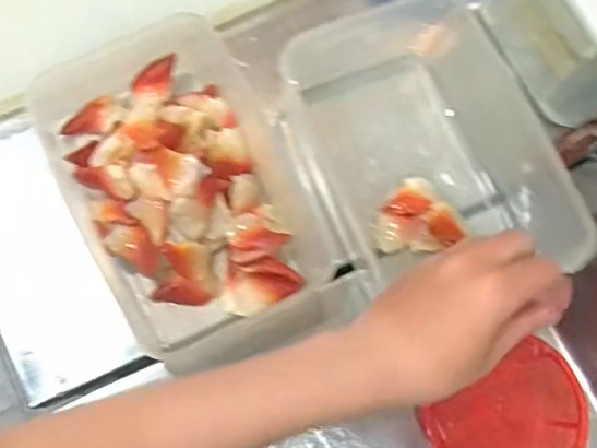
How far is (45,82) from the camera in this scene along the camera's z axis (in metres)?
0.506

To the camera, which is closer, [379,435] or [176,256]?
[176,256]

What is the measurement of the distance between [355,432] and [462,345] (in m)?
0.514

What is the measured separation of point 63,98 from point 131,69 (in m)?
0.065

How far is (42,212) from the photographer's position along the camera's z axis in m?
0.605

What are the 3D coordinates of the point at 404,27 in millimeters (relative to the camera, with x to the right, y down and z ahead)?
(88, -169, 590)

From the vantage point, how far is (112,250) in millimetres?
507

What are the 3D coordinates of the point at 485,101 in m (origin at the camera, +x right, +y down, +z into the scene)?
(0.165, -0.111, 0.629)

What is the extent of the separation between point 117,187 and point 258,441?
0.254 metres

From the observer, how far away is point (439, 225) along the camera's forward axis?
1.812 feet

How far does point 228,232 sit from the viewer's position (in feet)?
1.789

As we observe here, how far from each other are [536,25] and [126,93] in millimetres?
353

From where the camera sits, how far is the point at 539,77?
0.628 meters

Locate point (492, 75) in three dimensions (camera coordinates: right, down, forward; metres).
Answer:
(0.171, -0.133, 0.628)

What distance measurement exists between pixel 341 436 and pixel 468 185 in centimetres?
39.6

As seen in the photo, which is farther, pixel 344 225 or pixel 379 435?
pixel 379 435

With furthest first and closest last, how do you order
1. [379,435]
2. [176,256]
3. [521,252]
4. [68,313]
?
[379,435] > [68,313] > [176,256] > [521,252]

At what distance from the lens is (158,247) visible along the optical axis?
51.5cm

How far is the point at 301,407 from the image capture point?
1.175 ft

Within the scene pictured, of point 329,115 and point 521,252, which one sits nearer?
point 521,252

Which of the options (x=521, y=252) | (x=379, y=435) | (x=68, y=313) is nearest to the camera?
(x=521, y=252)

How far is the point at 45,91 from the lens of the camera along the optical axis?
51.1 cm

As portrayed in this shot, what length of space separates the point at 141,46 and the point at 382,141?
8.96 inches
